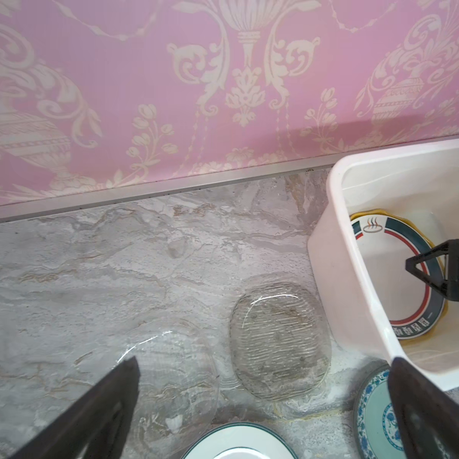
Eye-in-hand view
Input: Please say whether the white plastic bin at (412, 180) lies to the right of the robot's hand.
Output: yes
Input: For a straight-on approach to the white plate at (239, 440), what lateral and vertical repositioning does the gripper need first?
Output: 3 centimetres left, then 29 centimetres down
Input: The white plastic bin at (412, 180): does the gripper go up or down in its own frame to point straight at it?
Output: down
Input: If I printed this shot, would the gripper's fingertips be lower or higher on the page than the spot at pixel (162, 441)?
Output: higher
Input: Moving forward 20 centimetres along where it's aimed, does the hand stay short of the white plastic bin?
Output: yes
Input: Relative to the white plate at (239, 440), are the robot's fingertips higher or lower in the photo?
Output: higher
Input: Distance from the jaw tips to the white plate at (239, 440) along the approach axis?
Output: about 12 centimetres
